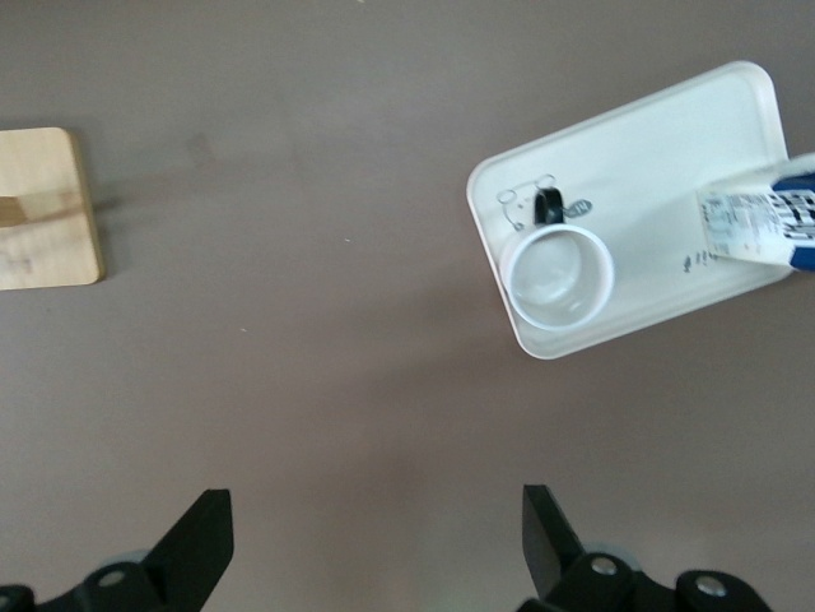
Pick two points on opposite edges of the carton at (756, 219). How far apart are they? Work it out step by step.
True size ≈ 8.3 cm
Opposite edges: (756, 170), (756, 263)
Size in pixels = 263 - 170 = 93 px
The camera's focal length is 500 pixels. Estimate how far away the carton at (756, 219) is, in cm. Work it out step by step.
Depth = focal length * true size / size in pixels = 500 * 8.3 / 93 = 44.6 cm
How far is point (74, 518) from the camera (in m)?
0.605
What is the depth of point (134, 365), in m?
0.559
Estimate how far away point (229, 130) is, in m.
0.499
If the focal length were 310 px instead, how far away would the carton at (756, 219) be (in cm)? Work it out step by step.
Depth = focal length * true size / size in pixels = 310 * 8.3 / 93 = 27.7 cm
